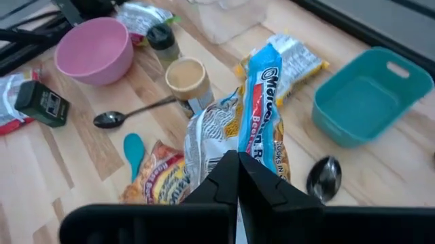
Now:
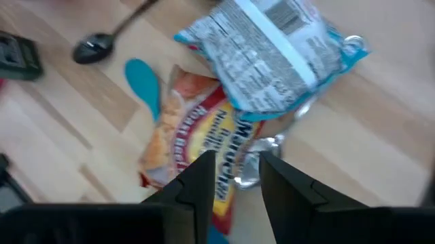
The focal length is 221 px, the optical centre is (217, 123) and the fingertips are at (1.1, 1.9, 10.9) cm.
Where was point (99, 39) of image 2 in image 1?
[116, 115]
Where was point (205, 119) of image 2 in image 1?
[166, 171]
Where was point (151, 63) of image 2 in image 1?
[143, 138]
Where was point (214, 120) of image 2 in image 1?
[171, 172]
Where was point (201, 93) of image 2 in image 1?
[168, 155]
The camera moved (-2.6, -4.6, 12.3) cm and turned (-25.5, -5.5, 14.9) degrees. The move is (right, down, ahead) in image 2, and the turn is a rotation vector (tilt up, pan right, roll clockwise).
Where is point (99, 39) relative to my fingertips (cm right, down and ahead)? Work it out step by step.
Match in image 1: (116, 115)
Lens distortion: small
With the camera's turn undone = (116, 115) rotated by (25.5, 5.5, -14.9) degrees = (121, 38)
Shift in x = 121 - 99 = 22 px
Pixels from centre = 121 - 217 = -96 px
Depth = (focal length × move right - pixels from centre × move ahead) / shift = (221 × (-2.6) - (-96) × 12.3) / 22 = (-574.6 - (-1180.8)) / 22 = 606.2 / 22 = 27.6 cm
Right of the camera ≈ -15.0 cm
Down from the camera ≈ -10.5 cm
From the fingertips = (right, down, depth) - fingertips = (-15.0, -10.5, 27.6) - (1.1, 1.9, 10.9) = (-16.1, -12.4, 16.7) cm
Between the fingers? no
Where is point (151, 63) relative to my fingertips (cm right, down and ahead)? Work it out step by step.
Match in image 1: (143, 138)
Lens distortion: small
With the camera's turn undone = (143, 138) rotated by (25.5, 5.5, -14.9) degrees = (156, 55)
Shift in y = 55 - 63 = -8 px, too small to triangulate
Depth ≈ 26.7 cm
Right of the camera = (x - centre x) × depth / focal length = (151 - 217) × 26.7 / 221 = -8.0 cm
Down from the camera = (y - centre y) × depth / focal length = (63 - 123) × 26.7 / 221 = -7.2 cm
From the fingertips = (right, down, depth) - fingertips = (-8.0, -7.2, 26.7) - (1.1, 1.9, 10.9) = (-9.1, -9.1, 15.8) cm
Between the fingers? no
